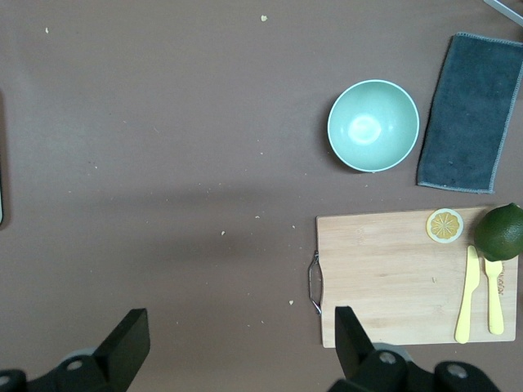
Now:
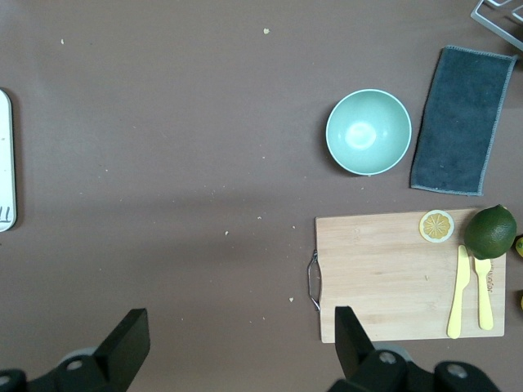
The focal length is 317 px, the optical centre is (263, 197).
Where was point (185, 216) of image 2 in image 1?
[179, 215]
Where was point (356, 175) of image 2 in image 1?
[360, 172]
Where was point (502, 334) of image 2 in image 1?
[513, 338]
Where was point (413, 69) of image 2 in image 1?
[421, 58]
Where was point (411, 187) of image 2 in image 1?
[418, 184]
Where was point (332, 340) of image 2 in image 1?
[333, 344]
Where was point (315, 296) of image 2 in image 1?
[316, 298]
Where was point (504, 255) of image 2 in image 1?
[517, 256]
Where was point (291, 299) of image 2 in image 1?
[291, 302]
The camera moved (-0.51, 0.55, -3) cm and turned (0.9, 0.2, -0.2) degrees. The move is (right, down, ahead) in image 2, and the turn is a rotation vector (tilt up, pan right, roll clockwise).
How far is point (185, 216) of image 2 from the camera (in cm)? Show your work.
Same point in image 1: (179, 215)
Lens distortion: small
With the camera's turn undone = (179, 215) rotated by (-0.9, -0.2, 0.2) degrees = (178, 220)
Shift in x = 178 - 185 = -7 px, too small to triangulate
Depth ≈ 57.7 cm
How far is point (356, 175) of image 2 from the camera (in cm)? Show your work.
Same point in image 1: (360, 172)
Lens distortion: small
With the camera's turn undone = (360, 172) rotated by (-0.9, -0.2, 0.2) degrees = (359, 177)
Shift in x = 359 - 356 = 3 px, too small to triangulate
Depth ≈ 55.5 cm
